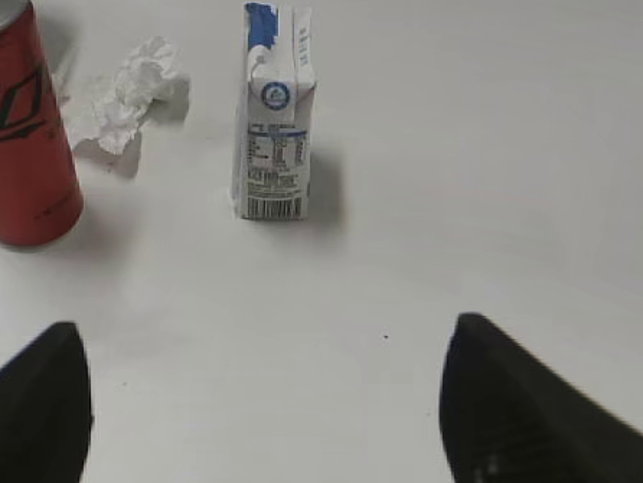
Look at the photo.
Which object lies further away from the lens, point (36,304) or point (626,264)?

Point (626,264) is further.

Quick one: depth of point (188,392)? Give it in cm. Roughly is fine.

Point (188,392) sits about 34 cm away.

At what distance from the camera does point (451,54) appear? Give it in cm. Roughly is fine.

Somewhere near 52 cm.

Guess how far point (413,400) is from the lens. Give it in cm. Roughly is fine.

It's 35 cm away.

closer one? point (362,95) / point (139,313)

Point (139,313).

